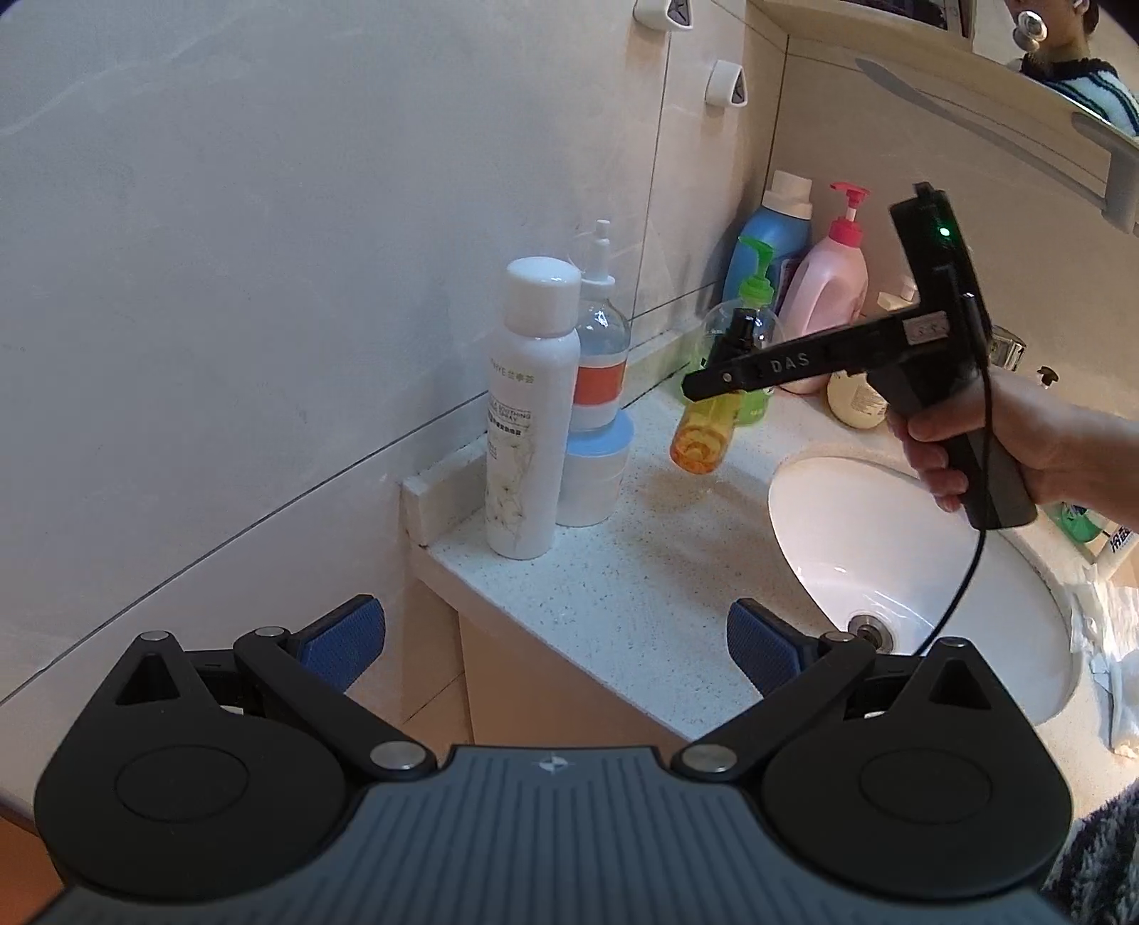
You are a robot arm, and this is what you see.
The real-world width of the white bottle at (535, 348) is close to 4 cm.
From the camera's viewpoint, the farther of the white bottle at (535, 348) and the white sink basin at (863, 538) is the white sink basin.
